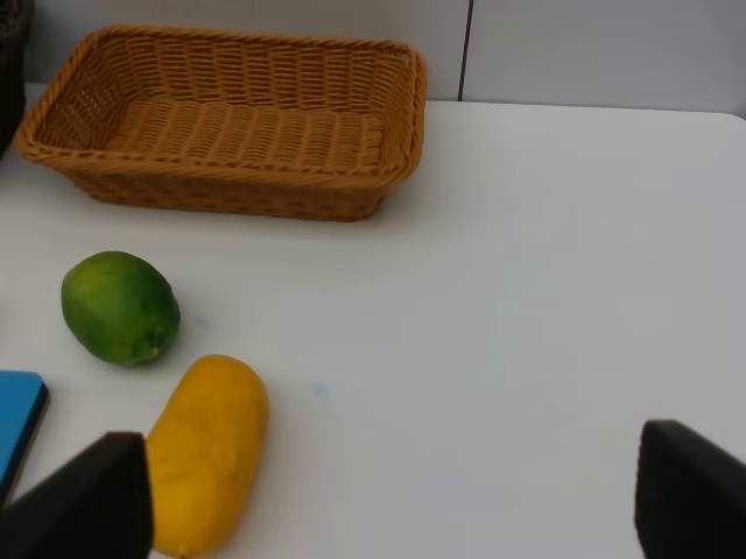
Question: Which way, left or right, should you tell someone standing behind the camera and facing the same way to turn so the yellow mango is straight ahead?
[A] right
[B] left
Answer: [B] left

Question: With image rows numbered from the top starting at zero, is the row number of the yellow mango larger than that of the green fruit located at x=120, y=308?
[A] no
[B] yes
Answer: [B] yes

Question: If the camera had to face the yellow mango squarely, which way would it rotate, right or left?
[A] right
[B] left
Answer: [B] left

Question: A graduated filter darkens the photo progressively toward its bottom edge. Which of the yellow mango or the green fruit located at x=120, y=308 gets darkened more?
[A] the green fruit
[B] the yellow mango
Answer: [B] the yellow mango

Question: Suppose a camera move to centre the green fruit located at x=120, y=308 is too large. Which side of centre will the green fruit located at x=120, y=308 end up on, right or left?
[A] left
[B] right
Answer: [B] right

